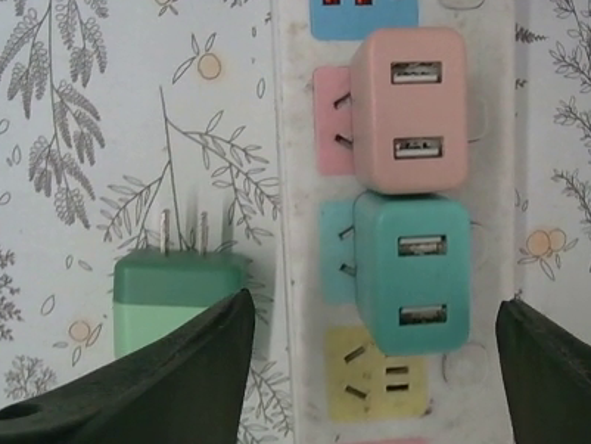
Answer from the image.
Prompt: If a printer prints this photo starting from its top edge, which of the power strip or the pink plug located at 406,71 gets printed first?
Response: the pink plug

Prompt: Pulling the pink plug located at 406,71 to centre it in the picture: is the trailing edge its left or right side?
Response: right

